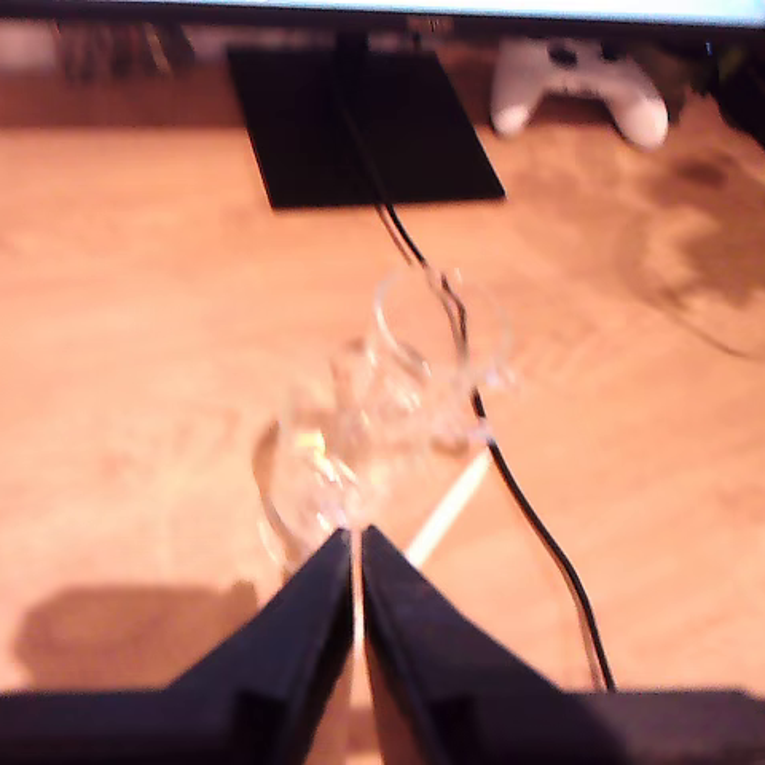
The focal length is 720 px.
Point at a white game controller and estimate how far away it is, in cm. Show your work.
Location: (534, 67)
Opposite edges: (492, 83), (662, 99)
Apparent span = sqrt((662 - 492)^2 + (99 - 83)^2) = 171 px
Real span ≈ 14.8 cm
Distance from the camera = focal length * real span / apparent span = 720 * 14.8 / 171 = 62.3 cm
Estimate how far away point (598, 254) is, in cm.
55.0
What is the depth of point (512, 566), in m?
0.392
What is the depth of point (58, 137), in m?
0.503
